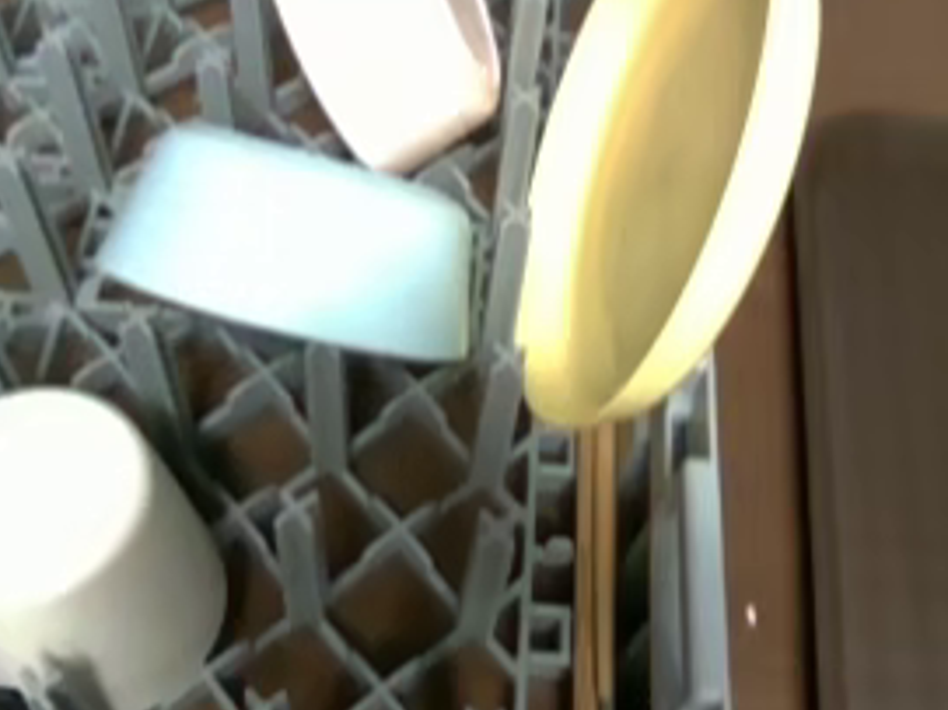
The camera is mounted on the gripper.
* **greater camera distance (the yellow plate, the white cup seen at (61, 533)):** yellow plate
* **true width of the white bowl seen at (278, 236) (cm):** 5.0
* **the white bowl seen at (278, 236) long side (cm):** 10.4
